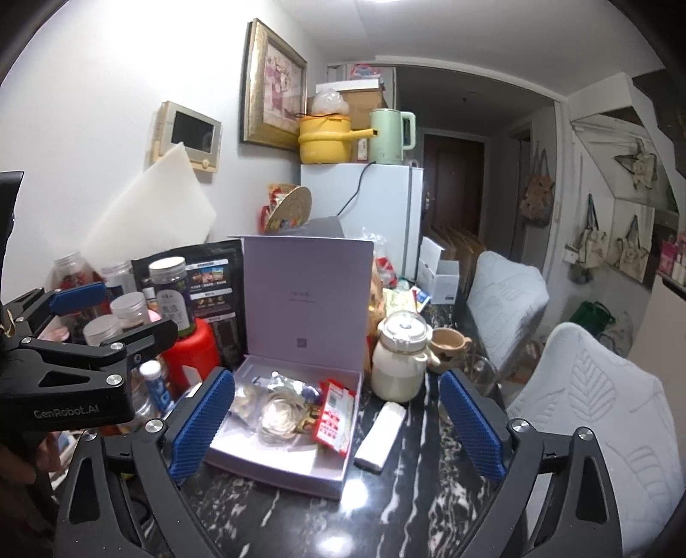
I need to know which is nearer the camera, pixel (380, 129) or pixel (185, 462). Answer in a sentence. The closer one is pixel (185, 462).
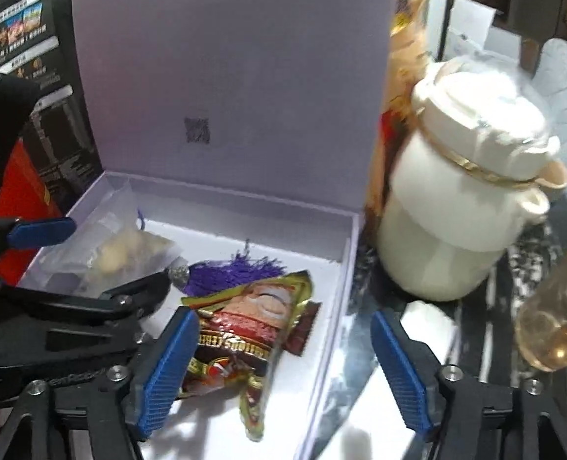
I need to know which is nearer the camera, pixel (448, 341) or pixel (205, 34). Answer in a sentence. The closer one is pixel (205, 34).
